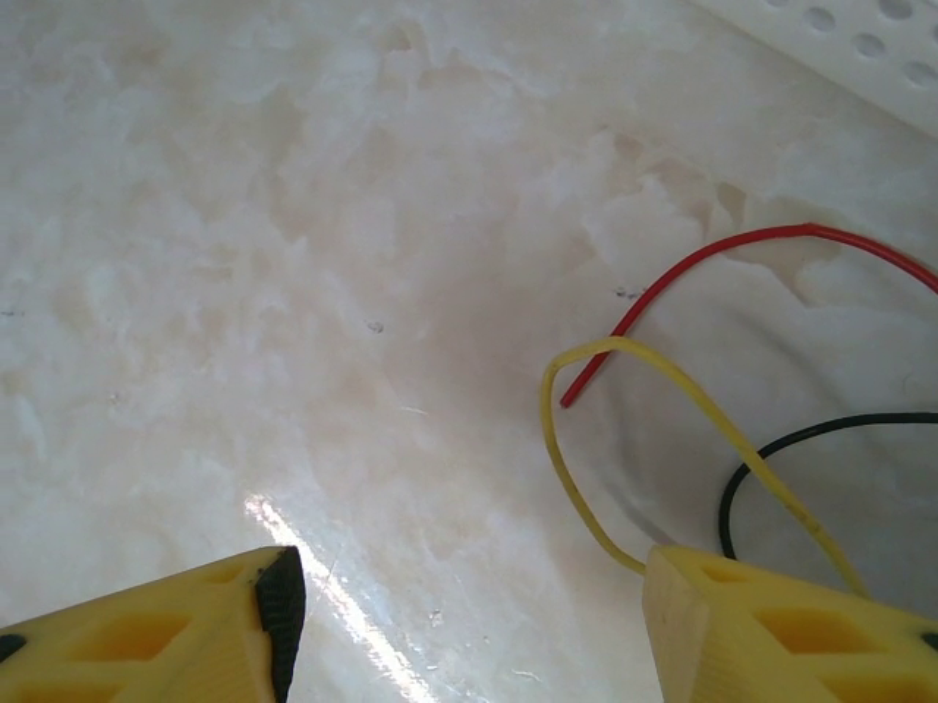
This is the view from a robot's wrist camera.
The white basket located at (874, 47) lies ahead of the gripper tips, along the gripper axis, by 10.3 centimetres.
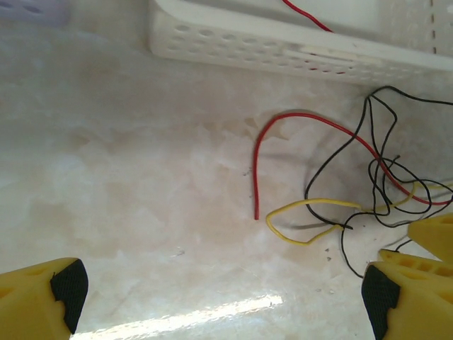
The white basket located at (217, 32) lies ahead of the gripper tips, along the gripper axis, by 11.1 centimetres.
